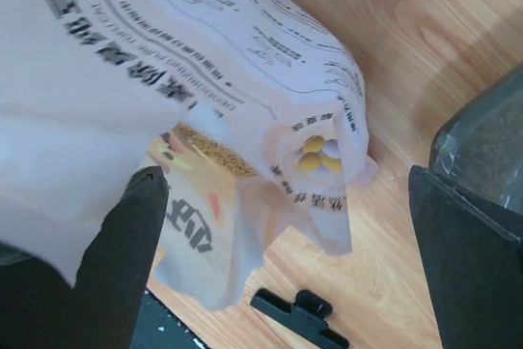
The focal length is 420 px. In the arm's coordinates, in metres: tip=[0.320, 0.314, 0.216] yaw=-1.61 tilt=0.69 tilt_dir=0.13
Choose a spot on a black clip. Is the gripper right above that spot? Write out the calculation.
Black clip: pixel (301, 315)
Spot straight below the gripper: (317, 100)
Offset right in the image ~ -0.014 m
Offset up in the image ~ -0.199 m
Image right, in the arm's axes = (cos(yaw), sin(yaw)) = (cos(-1.61), sin(-1.61)) = (-0.039, -0.999)
Image up, in the arm's axes = (-sin(yaw), cos(yaw)) = (0.999, -0.039)
Move = offset right * image right + offset up * image up = -0.014 * (-0.039, -0.999) + (-0.199) * (0.999, -0.039) = (-0.198, 0.022) m
New position = tip + move = (0.320, 0.314) + (-0.198, 0.022) = (0.122, 0.336) m
Length of the move = sqrt((-0.198)**2 + 0.022**2) = 0.199 m
Lined up (within 0.02 m)? 0.199 >= 0.02, so no
